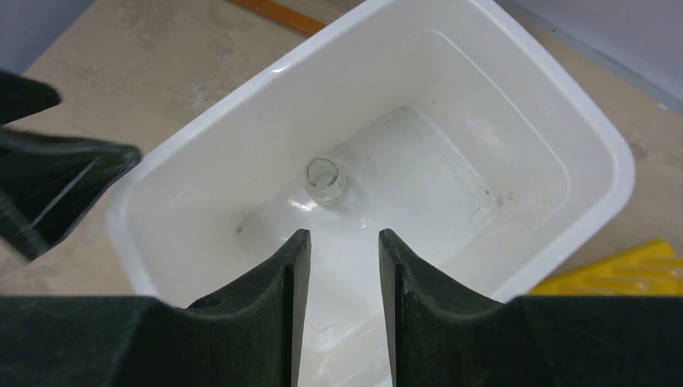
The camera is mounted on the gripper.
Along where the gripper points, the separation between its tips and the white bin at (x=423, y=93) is 0.27m.
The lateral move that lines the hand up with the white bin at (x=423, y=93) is 0.09m right.
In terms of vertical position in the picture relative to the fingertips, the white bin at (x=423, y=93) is further up.
